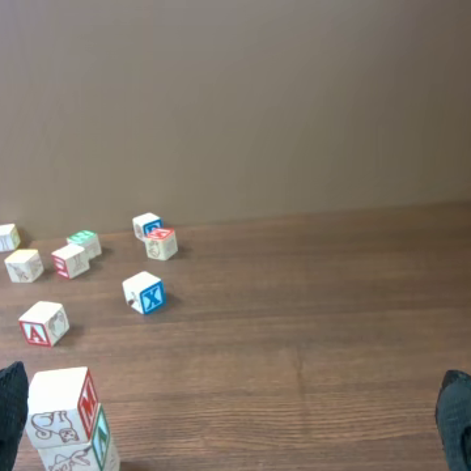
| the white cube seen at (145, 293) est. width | 0.043 meters |
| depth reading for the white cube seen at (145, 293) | 0.438 meters |
